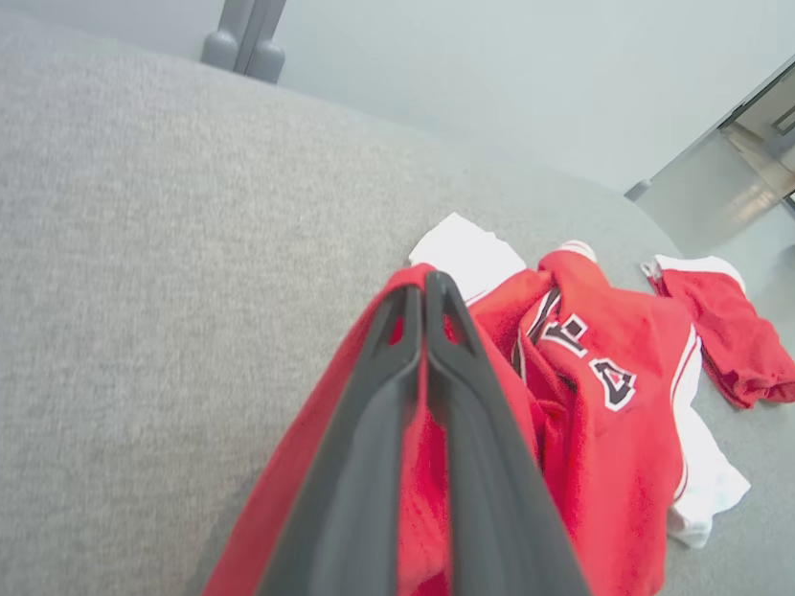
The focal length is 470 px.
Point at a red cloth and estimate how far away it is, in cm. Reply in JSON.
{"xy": [756, 373], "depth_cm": 40.2}
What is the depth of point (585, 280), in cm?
27.5
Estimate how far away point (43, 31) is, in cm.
26.7
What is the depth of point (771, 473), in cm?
38.5
